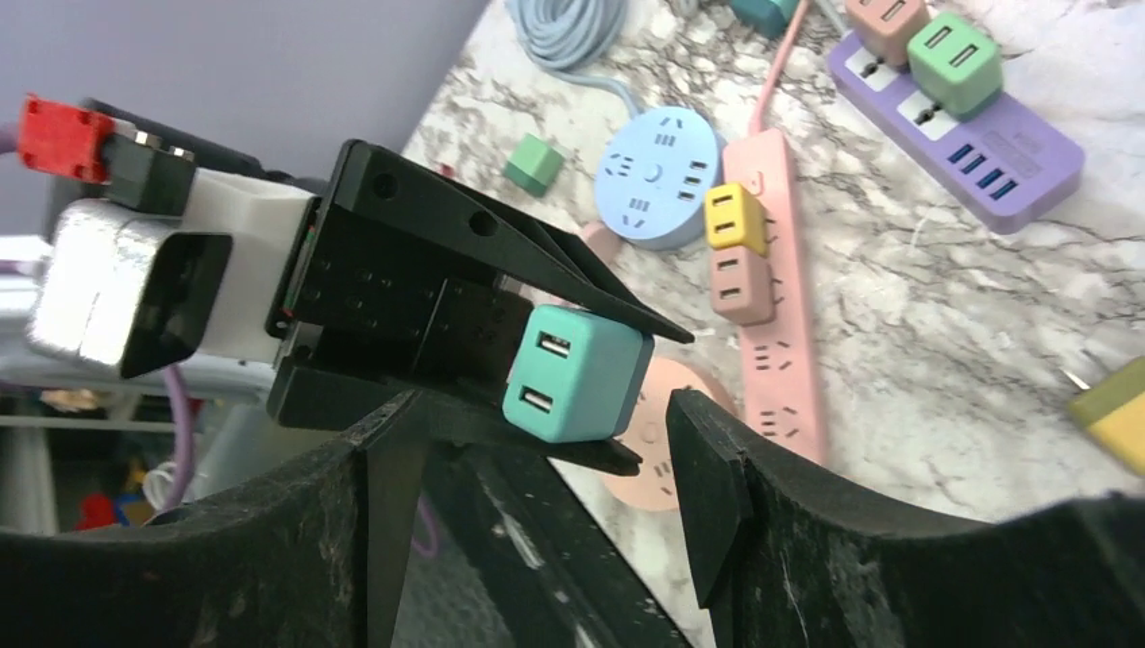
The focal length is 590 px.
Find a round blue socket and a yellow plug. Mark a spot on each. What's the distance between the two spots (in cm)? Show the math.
Round blue socket: at (656, 176), depth: about 44.8 cm
Yellow plug: at (737, 216), depth: about 35.4 cm
Difference in the image plane: about 6.1 cm
Depth difference = 44.8 - 35.4 = 9.4 cm
Distance = sqrt(difference in the image plane^2 + depth difference^2) = sqrt(6.1^2 + 9.4^2) = 11.2 cm
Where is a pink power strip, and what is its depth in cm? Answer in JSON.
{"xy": [778, 311], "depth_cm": 37.6}
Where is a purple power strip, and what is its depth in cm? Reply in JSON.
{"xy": [999, 149], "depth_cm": 31.6}
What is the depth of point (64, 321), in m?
0.14
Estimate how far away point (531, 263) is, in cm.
18.7
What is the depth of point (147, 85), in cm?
56.3
